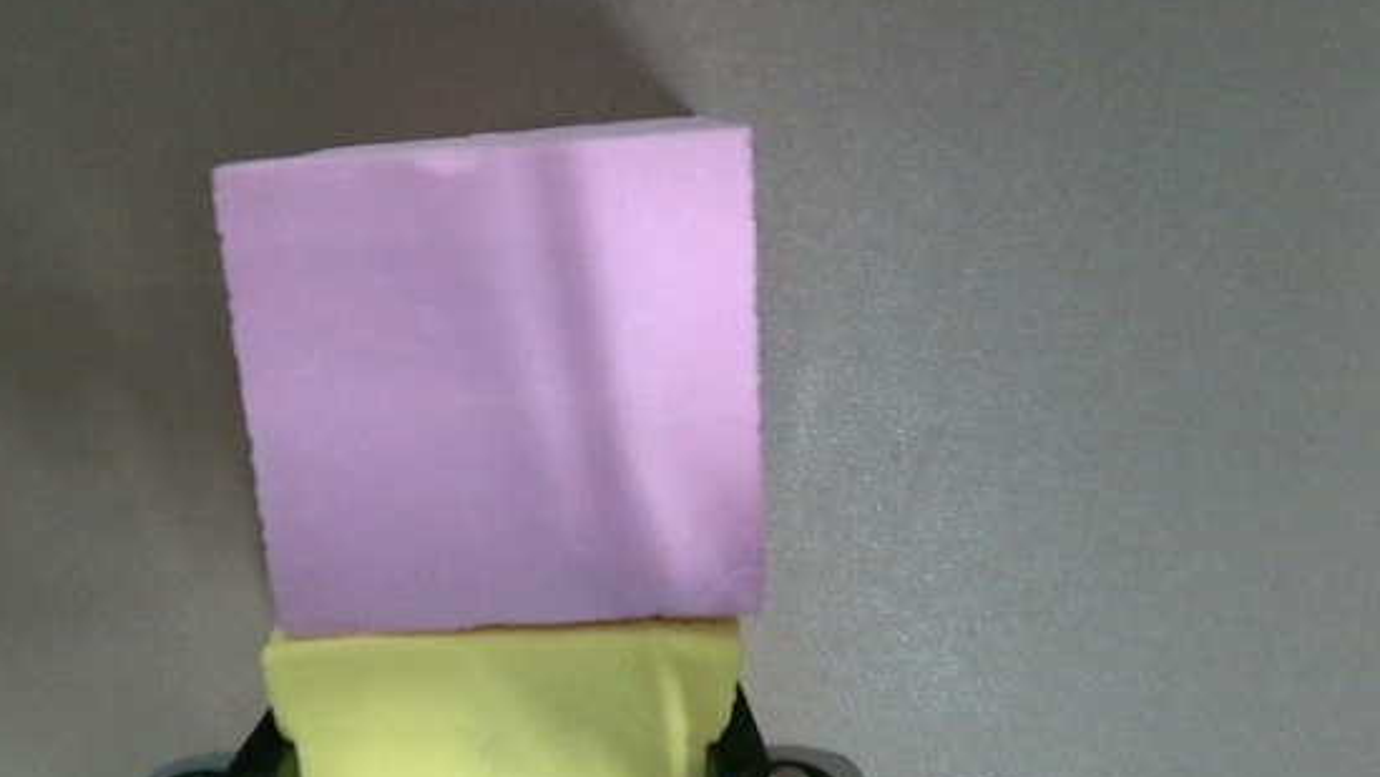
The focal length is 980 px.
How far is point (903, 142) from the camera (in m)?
0.17
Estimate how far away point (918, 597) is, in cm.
18.2
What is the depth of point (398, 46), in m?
0.16
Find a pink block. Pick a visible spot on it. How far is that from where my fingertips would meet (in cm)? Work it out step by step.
Where the fingertips would meet: at (517, 687), depth ~ 16.4 cm
Pink block: at (501, 348), depth ~ 11.7 cm
Ahead = object depth - fingertip depth = 11.7 - 16.4 = -4.7 cm
Right of the fingertips ~ 0.1 cm
Down from the fingertips ~ -5.8 cm
Distance = sqrt(ahead**2 + right**2 + down**2) = sqrt((-4.7)**2 + 0.1**2 + (-5.8)**2) = 7.5 cm
